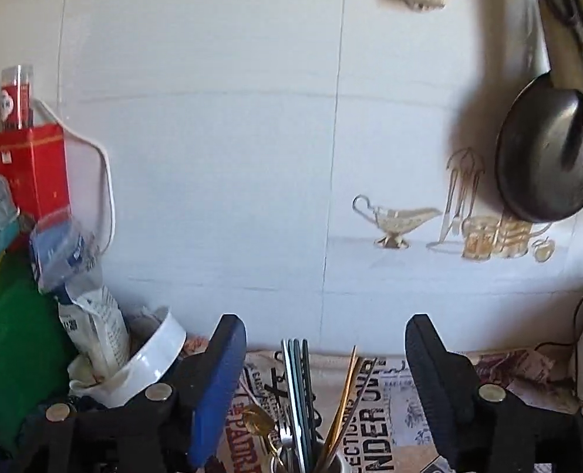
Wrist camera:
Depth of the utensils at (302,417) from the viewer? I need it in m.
roughly 0.380 m
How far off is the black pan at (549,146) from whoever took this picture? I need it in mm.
roughly 369 mm
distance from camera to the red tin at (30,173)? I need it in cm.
roughly 41.3 cm
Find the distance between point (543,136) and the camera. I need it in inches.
roughly 14.4 in
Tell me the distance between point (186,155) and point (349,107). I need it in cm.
roughly 23.1 cm
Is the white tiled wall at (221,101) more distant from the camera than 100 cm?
nope
